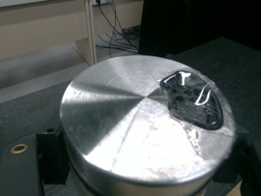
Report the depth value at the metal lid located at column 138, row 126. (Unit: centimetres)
6.8 cm
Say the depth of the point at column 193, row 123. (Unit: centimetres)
7.1 cm
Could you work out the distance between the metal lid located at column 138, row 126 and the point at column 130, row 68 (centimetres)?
3.5 cm
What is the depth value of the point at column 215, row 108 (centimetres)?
7.7 cm
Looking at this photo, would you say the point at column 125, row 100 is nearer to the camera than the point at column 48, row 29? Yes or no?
yes
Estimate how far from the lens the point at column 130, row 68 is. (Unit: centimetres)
9.2 cm
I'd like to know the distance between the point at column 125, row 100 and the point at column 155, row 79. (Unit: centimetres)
2.1 cm
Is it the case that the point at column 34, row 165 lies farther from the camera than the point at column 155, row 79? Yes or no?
no
